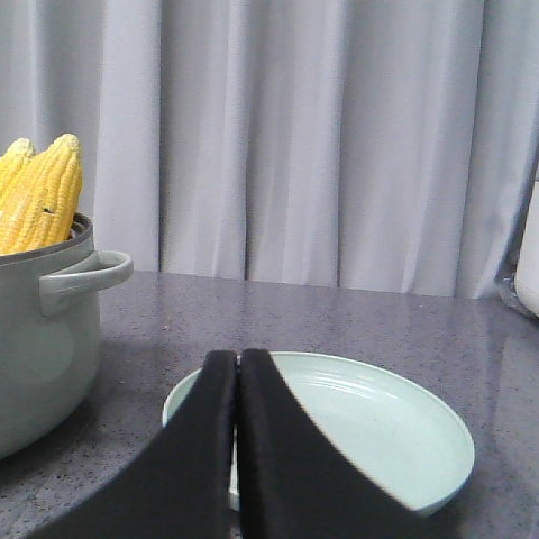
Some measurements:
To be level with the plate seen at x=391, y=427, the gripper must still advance 21 centimeters.
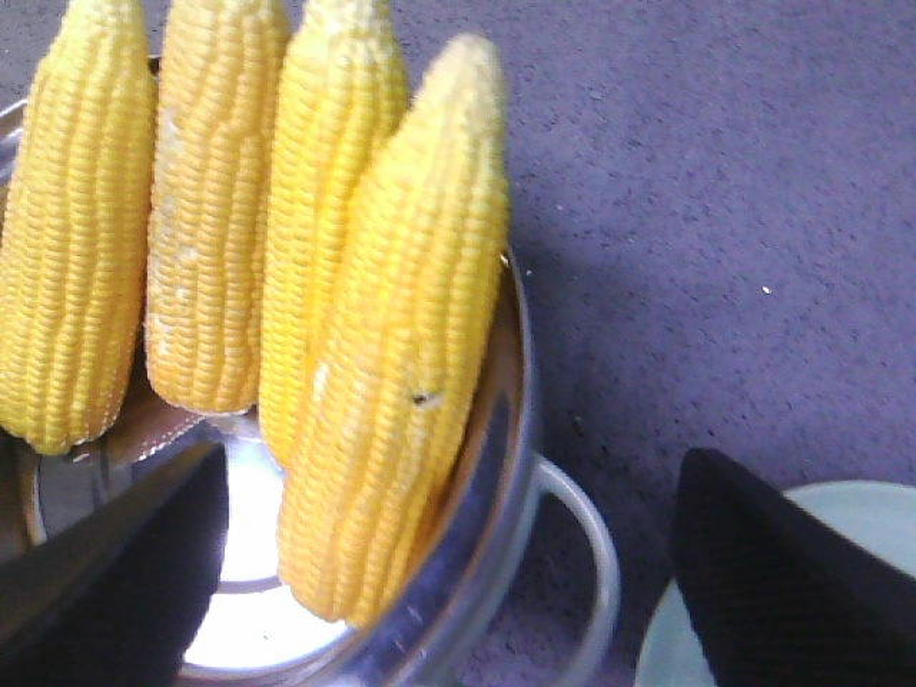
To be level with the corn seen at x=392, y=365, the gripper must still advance 8 centimeters.
